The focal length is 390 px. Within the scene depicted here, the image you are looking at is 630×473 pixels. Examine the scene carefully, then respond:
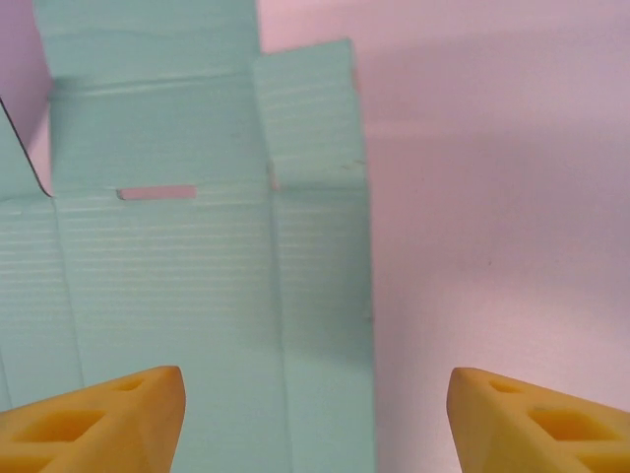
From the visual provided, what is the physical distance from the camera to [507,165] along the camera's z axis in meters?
0.23

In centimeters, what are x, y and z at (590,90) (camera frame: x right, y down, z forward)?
(15.7, -8.4, 21.9)

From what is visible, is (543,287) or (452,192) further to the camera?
(452,192)

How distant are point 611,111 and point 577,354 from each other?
133 mm

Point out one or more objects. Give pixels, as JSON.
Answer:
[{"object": "sheet", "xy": [198, 286]}]

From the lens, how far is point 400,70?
0.29 meters

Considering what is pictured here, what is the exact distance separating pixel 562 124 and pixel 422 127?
0.274ft

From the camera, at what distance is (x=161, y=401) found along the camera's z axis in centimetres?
8.1

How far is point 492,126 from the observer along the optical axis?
0.24 metres

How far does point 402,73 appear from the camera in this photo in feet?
0.95

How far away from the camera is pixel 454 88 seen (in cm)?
26.4

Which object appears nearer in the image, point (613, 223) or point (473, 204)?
point (613, 223)

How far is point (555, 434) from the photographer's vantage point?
0.236 ft

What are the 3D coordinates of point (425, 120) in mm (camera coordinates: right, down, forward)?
(76, -80, 267)

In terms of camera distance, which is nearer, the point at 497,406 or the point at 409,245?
the point at 497,406

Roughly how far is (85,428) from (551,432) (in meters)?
0.09

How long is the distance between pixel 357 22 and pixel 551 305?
274 mm

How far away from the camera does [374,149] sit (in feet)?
0.92
